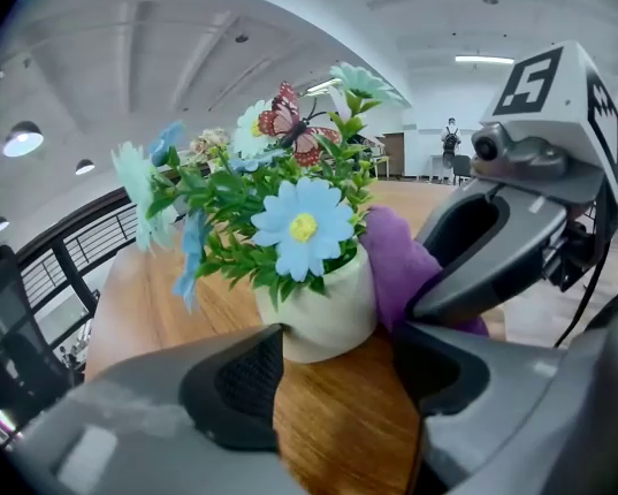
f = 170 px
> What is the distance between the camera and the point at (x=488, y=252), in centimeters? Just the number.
6.2
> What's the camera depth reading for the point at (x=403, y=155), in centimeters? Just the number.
396.3
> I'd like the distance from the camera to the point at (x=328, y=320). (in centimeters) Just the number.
9.9
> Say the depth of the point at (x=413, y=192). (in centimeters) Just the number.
48.9
